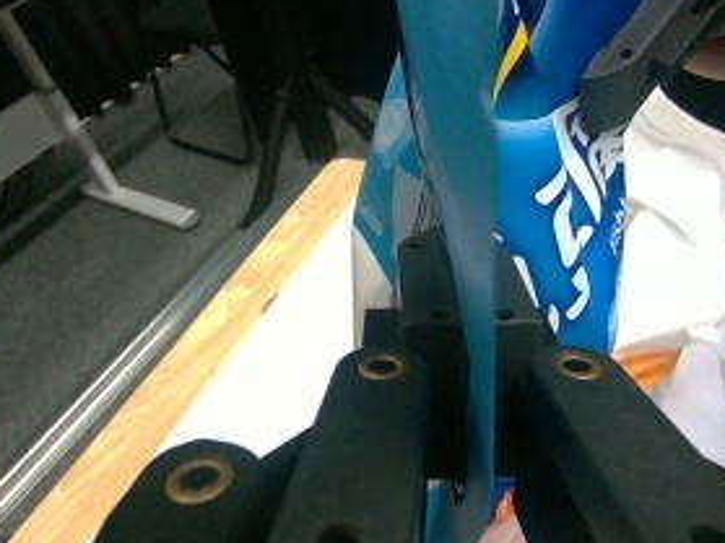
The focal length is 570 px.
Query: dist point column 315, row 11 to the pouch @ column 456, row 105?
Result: 1.66 metres
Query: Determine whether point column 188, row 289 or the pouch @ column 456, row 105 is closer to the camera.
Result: The pouch @ column 456, row 105
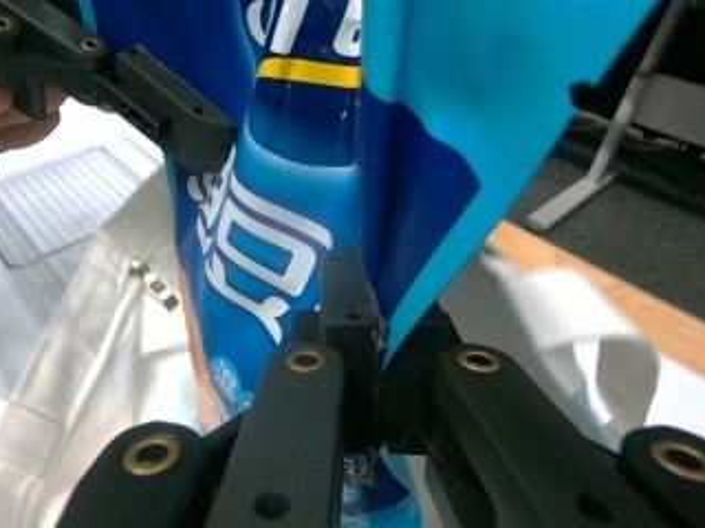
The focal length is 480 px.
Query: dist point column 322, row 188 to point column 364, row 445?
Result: 0.08 metres
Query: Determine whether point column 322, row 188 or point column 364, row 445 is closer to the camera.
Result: Point column 364, row 445
